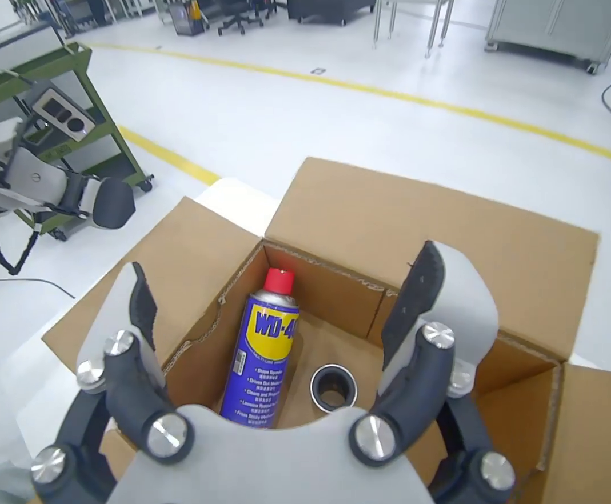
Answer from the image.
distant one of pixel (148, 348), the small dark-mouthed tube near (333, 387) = small dark-mouthed tube near (333, 387)
